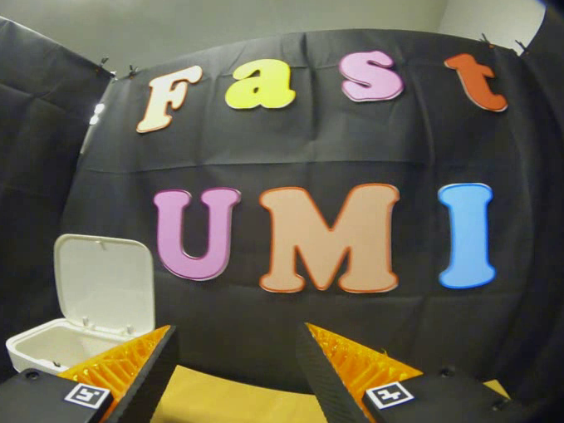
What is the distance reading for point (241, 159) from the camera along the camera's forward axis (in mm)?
770

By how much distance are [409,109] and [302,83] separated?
13.54 inches

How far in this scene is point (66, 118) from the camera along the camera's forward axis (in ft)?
2.91

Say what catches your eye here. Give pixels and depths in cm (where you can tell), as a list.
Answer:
- counter (242, 421): 41.2 cm
- bin (51, 346)

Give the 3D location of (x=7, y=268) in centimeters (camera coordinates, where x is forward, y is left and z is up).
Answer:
(58.7, 97.9, -21.3)

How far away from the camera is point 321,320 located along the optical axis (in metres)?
0.60

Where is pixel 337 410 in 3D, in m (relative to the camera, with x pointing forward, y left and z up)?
(0.074, -0.025, -0.082)

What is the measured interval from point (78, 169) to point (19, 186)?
0.33 meters

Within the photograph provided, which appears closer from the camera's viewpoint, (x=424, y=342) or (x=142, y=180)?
(x=424, y=342)

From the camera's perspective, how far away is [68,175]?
0.91 meters

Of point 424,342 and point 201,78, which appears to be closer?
point 424,342

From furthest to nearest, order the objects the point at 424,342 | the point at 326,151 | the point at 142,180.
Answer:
the point at 142,180
the point at 326,151
the point at 424,342

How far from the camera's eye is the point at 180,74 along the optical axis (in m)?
0.97

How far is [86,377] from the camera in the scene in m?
0.07

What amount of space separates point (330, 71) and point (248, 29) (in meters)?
1.00

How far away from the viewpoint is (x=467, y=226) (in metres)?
0.57

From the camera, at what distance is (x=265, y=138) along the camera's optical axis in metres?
0.77

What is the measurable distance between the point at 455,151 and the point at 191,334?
0.93m
